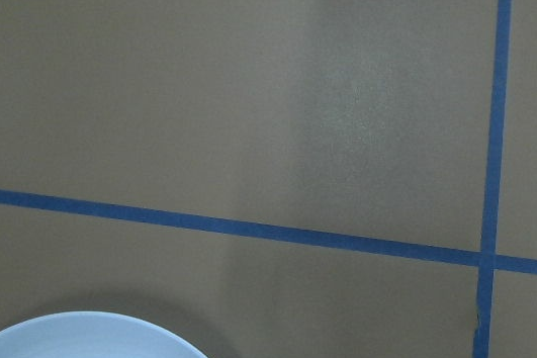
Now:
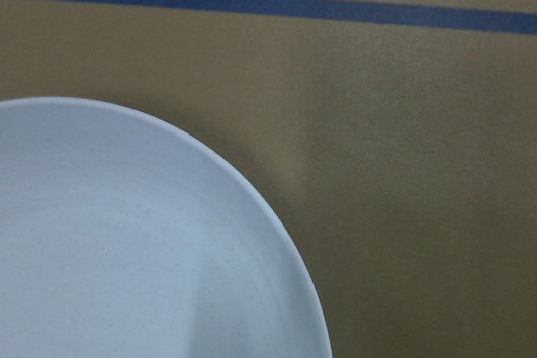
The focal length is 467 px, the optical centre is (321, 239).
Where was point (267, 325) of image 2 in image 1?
out of view
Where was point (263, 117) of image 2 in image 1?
[232, 310]
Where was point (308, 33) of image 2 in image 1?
[263, 252]
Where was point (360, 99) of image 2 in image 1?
[297, 299]
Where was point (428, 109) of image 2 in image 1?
[340, 308]
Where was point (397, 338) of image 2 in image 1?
out of view
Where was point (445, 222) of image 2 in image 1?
out of view
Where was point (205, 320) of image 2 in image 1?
out of view
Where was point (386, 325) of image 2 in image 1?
out of view
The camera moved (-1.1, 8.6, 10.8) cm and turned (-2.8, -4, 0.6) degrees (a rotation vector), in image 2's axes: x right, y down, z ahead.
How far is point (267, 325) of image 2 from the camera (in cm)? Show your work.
Match in image 1: out of view, so can't triangulate
Depth by eye: about 18.3 cm
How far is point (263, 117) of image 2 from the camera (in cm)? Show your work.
Match in image 1: (232, 310)
Lens distortion: small
Corrected for the turn = (232, 310) rotated by (2.8, 4, -0.6) degrees = (266, 287)
Shift in y = 287 - 117 = 170 px
Pixels from centre = 287 - 239 = 48 px
Depth = (focal length * move down - pixels from centre * move ahead) / shift = (467 * 8.6 - 48 * 10.8) / 170 = (4016.2 - 518.4) / 170 = 3497.8 / 170 = 20.6 cm
